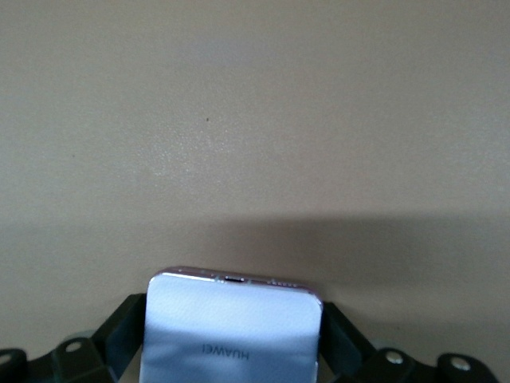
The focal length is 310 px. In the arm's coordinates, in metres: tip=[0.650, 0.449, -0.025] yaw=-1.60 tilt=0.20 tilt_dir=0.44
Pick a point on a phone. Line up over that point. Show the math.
Phone: at (233, 335)
Spot straight below the gripper: (236, 305)
Offset right in the image ≈ 0.004 m
Offset up in the image ≈ -0.001 m
Image right, in the arm's axes = (cos(yaw), sin(yaw)) = (cos(-1.60), sin(-1.60)) = (-0.029, -1.000)
Image up, in the arm's axes = (-sin(yaw), cos(yaw)) = (1.000, -0.029)
Move = offset right × image right + offset up × image up = 0.004 × (-0.029, -1.000) + (-0.001) × (1.000, -0.029) = (-0.001, -0.004) m
Goal = tip + move = (0.650, 0.449) + (-0.001, -0.004) = (0.649, 0.445) m
Length of the move = √((-0.001)² + (-0.004)²) = 0.004 m
Lined up before the move (within 0.02 m)? 0.004 < 0.02, so yes
